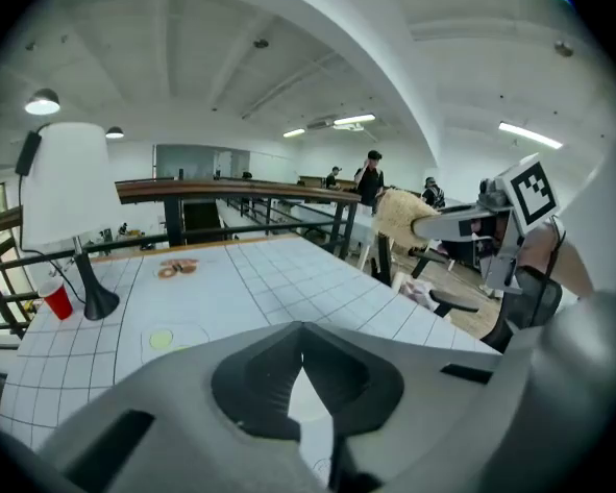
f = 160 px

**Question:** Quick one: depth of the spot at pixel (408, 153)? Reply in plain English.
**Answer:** 347.3 centimetres or so.

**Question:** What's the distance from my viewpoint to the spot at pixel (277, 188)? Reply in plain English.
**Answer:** Somewhere near 75.9 centimetres.

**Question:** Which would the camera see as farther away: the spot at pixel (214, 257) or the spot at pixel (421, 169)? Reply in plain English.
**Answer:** The spot at pixel (421, 169) is further away.

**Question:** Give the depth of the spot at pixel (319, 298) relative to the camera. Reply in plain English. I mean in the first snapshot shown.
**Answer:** Depth: 38.7 centimetres.

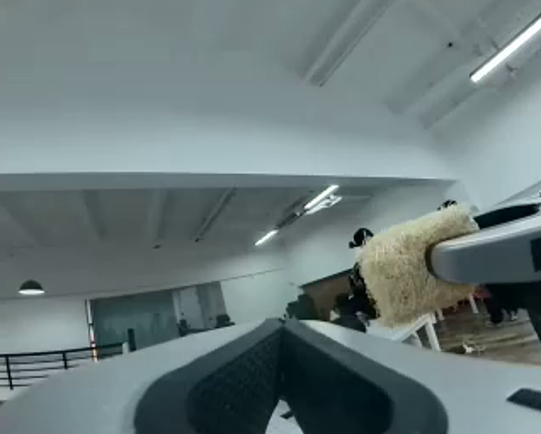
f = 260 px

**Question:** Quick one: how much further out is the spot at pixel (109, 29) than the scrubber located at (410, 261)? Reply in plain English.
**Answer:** The gap is 146.4 centimetres.

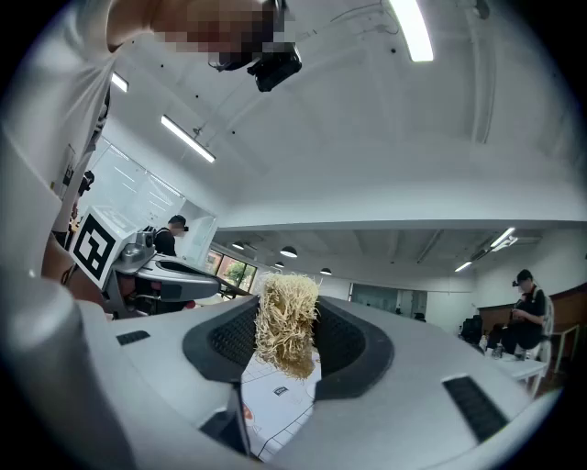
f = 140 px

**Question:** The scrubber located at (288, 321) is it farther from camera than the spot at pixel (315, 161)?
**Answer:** nope

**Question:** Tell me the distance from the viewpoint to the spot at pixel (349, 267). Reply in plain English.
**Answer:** Maybe 557.2 centimetres.

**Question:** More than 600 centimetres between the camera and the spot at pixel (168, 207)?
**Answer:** nope

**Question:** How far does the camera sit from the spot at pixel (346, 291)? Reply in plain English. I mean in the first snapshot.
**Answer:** The spot at pixel (346, 291) sits about 43.5 centimetres away.

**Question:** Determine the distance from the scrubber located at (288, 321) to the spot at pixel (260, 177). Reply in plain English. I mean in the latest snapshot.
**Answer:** Just about 364.5 centimetres.

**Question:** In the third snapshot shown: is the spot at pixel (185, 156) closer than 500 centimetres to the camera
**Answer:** yep

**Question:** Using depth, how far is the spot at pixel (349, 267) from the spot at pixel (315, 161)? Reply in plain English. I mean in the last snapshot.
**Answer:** It comes to 473.8 centimetres.

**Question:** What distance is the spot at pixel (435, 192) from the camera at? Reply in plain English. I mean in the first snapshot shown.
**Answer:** Estimated at 235.5 centimetres.

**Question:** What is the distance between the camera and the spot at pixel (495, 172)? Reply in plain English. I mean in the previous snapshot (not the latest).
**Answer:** It's 324.6 centimetres away.

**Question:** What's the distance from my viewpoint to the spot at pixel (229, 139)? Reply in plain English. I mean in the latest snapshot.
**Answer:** About 248.0 centimetres.

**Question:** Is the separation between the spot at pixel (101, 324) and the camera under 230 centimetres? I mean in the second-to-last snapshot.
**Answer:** nope

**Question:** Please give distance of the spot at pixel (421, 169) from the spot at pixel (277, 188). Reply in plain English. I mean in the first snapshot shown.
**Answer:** About 433.2 centimetres.

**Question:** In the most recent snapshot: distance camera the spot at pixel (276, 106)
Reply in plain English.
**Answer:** Estimated at 178.2 centimetres.

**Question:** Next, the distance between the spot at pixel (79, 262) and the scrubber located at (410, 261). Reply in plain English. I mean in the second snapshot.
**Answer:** Estimated: 619.4 centimetres.

